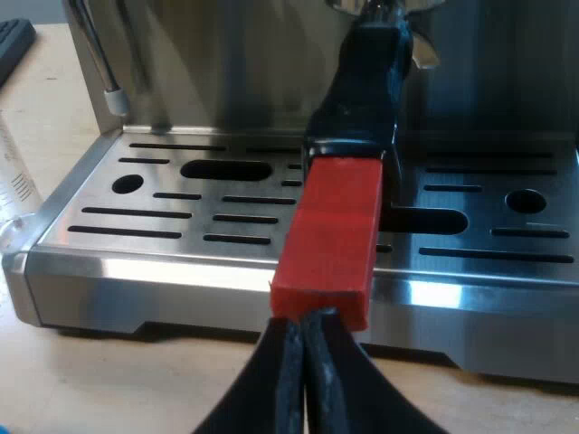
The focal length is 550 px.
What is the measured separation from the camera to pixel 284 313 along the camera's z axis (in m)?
0.123

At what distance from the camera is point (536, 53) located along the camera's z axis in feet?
0.937

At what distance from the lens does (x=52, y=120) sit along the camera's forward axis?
1.698 feet

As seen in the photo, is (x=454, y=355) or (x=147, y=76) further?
(x=147, y=76)

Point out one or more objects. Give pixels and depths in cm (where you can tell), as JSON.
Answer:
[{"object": "clear glass", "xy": [10, 181]}, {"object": "wand", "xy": [101, 66], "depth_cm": 32.9}]

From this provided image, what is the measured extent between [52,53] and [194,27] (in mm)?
394

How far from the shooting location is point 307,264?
0.403 feet

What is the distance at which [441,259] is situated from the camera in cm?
25.5

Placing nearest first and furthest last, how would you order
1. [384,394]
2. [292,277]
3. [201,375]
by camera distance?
[384,394] → [292,277] → [201,375]

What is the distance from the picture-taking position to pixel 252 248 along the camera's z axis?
10.88 inches

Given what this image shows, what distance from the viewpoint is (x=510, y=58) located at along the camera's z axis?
0.950 ft

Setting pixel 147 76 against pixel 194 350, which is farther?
pixel 147 76

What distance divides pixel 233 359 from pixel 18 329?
0.446 feet

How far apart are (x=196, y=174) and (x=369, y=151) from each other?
20.7 cm

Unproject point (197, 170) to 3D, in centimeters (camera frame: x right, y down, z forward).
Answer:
(-6.1, -3.5, 34.0)

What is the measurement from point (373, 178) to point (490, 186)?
0.550 ft

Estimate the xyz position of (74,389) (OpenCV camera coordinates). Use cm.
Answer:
(-11.8, 8.6, 29.5)

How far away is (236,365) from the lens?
0.294 m
